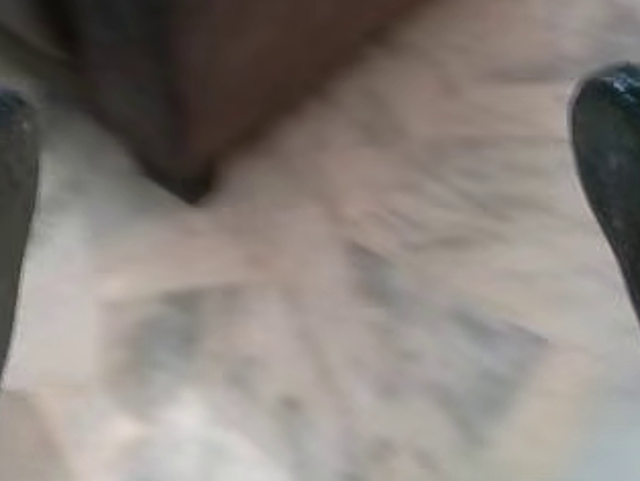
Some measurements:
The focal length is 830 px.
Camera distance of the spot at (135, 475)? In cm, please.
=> Roughly 92.0 centimeters.
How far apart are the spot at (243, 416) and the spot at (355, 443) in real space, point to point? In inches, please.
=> The distance is about 5.1 inches.
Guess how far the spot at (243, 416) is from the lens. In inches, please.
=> 37.6 inches, roughly.
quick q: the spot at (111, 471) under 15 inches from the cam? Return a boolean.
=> false
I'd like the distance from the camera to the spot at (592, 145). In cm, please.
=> It's 10.1 centimeters away.
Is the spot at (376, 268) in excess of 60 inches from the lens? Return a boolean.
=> false
